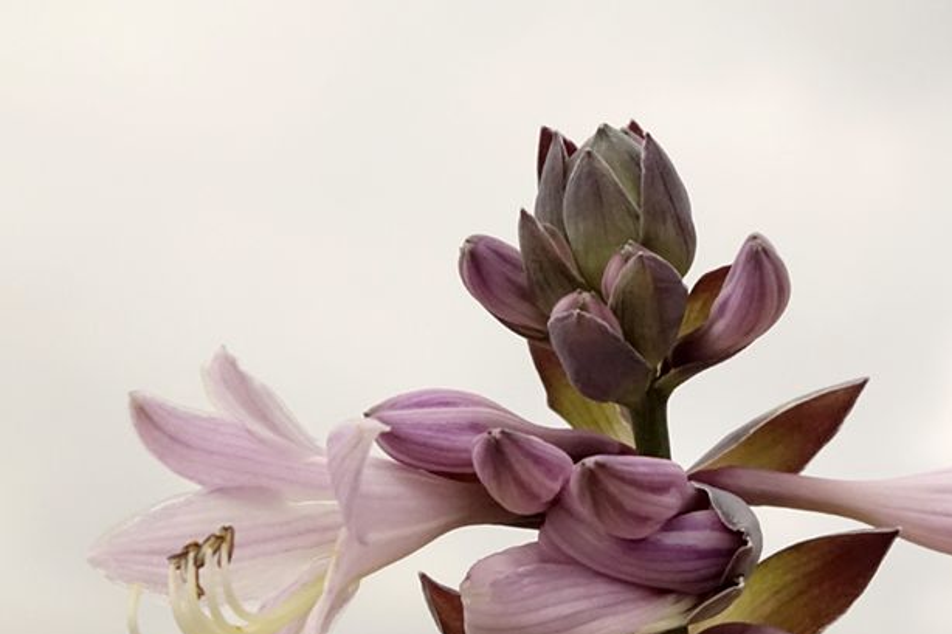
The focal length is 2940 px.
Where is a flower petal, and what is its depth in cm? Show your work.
Location: (256, 538)
Endpoints: (89, 554), (337, 532)
Size in the image = √((337 - 89)² + (554 - 532)²) = 249 px
True size ≈ 2.4 cm
Distance = focal length × true size / size in the image = 2940 × 2.4 / 249 = 28.3 cm
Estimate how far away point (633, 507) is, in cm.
24.3
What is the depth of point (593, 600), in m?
0.244
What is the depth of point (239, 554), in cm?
27.7
